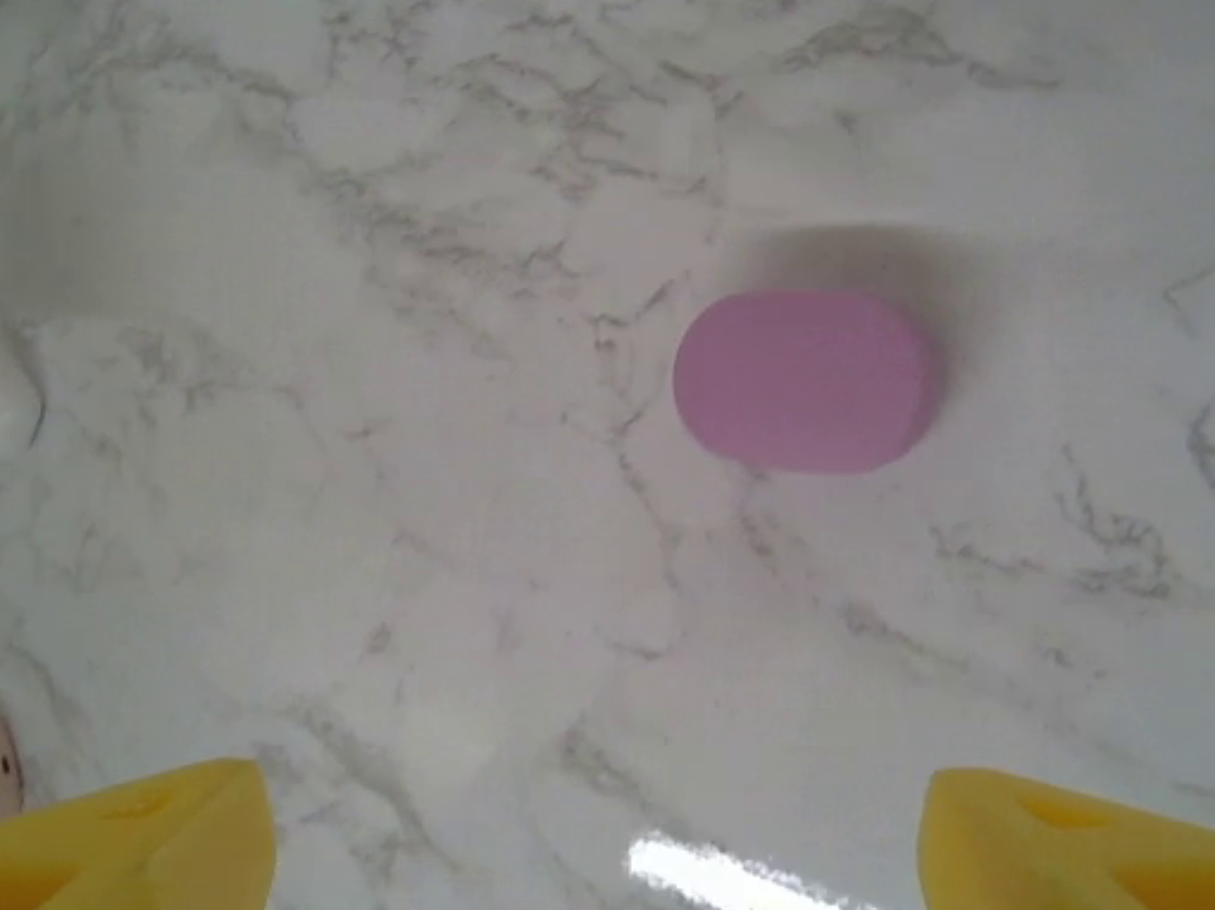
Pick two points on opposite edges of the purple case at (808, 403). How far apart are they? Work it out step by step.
Actual size ≈ 4.0 cm
Edges: (808, 291), (808, 472)
Size in pixels = 472 - 291 = 181 px
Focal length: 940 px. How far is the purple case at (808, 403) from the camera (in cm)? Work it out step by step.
Distance = focal length · actual size / size in pixels = 940 · 4.0 / 181 = 20.8 cm
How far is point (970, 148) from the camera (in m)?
0.21
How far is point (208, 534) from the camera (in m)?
0.38
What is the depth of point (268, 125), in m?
0.35
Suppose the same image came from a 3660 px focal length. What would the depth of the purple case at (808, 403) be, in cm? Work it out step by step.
Distance = focal length · actual size / size in pixels = 3660 · 4.0 / 181 = 80.9 cm
